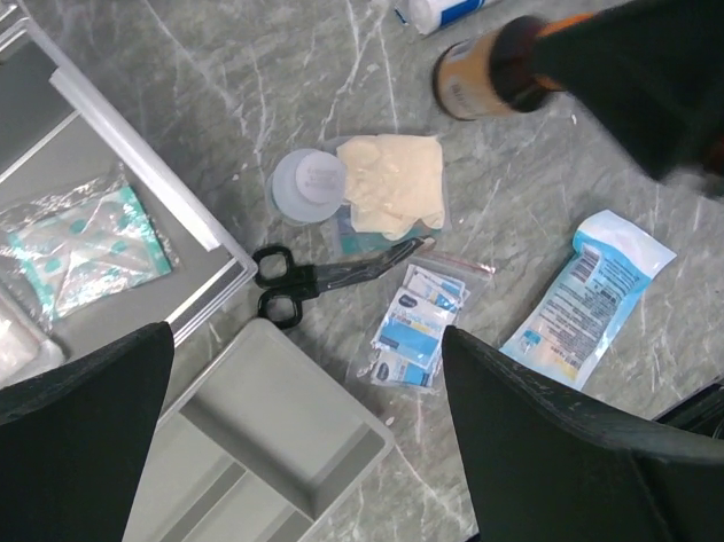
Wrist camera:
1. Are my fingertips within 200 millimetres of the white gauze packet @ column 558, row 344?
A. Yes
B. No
B. No
